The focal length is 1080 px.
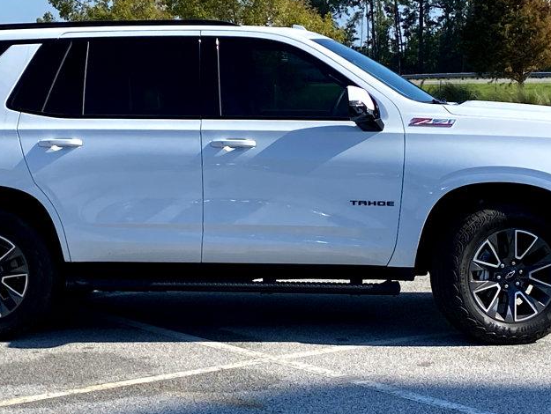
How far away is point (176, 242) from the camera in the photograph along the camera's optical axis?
6932 mm

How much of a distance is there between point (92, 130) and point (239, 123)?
0.96m

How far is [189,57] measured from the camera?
7.11m

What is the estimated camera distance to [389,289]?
6876 mm

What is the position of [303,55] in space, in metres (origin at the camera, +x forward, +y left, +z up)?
(6.97, -0.18, 0.98)

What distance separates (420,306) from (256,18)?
2918 centimetres

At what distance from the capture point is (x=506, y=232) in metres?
6.87

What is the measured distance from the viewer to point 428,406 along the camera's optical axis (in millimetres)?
5618

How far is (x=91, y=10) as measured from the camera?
141ft

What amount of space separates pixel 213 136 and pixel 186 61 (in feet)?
1.95

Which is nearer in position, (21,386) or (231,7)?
(21,386)

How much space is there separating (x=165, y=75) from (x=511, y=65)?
6142cm

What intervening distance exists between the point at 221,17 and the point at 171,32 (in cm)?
3093

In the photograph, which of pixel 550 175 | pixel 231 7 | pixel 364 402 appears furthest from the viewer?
pixel 231 7

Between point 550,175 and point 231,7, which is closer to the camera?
point 550,175

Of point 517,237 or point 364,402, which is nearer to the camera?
point 364,402

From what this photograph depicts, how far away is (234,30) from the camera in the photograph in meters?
7.14

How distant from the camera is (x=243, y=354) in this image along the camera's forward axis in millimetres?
6767

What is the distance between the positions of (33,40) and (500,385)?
3777 millimetres

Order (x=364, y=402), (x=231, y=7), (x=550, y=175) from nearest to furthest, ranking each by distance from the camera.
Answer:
(x=364, y=402)
(x=550, y=175)
(x=231, y=7)

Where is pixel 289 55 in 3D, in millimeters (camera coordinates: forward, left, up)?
(6998, -92, 982)

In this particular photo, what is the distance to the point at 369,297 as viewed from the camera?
28.6 feet

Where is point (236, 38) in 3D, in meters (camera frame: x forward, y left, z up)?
(7.12, 0.26, 1.12)
